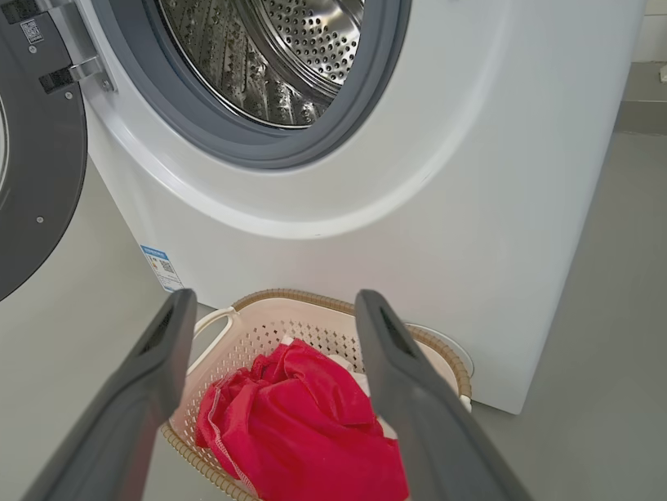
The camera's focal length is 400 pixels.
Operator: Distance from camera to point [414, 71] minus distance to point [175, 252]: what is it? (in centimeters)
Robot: -29.4
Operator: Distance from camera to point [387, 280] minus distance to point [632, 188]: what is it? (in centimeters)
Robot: -43.4
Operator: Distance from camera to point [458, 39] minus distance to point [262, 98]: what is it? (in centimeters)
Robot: -38.9
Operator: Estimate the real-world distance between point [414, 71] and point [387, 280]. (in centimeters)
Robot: 20.6
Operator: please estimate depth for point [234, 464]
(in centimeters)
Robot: 36.9
